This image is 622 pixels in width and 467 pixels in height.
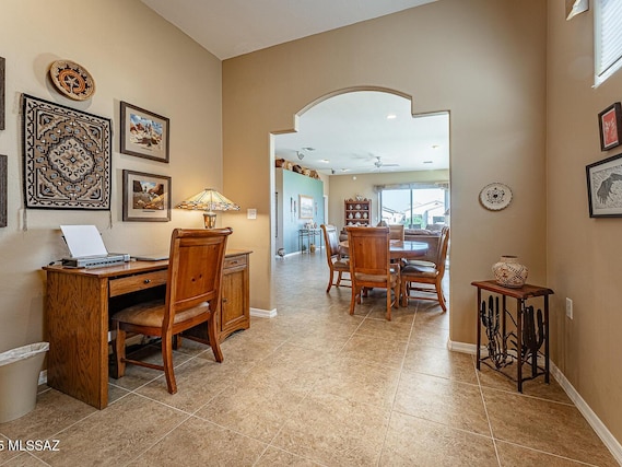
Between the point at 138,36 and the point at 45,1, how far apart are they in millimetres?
649

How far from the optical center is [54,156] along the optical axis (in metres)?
1.91

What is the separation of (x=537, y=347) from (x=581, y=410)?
36 centimetres

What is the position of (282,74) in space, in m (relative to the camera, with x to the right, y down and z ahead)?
(-0.30, -1.70, 3.03)

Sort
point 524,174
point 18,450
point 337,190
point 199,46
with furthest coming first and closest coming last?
point 337,190 → point 199,46 → point 524,174 → point 18,450

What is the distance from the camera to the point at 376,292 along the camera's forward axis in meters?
4.35

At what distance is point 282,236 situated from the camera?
8013mm

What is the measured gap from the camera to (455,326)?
2.35 metres

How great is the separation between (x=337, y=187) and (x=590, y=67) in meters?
9.64

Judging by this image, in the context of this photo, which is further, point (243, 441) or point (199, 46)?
point (199, 46)

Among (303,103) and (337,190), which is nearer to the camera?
(303,103)

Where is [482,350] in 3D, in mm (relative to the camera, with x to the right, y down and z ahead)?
(1392, 949, 2283)

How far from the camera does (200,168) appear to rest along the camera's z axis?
3.05m

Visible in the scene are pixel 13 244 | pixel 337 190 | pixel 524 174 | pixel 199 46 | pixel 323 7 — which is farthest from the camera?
pixel 337 190

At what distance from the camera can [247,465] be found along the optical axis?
4.12ft

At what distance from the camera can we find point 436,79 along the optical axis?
2.35 m

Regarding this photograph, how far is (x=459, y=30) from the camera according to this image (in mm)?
2294

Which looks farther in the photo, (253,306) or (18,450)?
(253,306)

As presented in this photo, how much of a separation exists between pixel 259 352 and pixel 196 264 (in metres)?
0.98

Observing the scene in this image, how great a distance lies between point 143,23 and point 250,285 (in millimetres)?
2686

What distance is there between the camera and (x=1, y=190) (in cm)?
169

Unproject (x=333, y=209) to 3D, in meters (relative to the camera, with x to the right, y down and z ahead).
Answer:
(0.91, -0.95, 11.21)

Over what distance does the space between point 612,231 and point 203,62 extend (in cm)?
367
